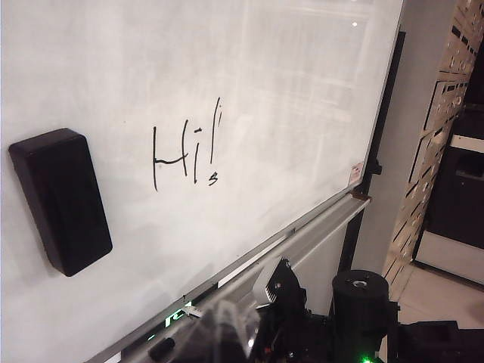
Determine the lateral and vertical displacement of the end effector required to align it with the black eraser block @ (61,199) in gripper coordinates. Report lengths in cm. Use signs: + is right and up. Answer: (-14.3, -6.8)
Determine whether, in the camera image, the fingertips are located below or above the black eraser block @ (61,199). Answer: below
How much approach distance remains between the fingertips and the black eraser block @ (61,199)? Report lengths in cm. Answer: 17.1
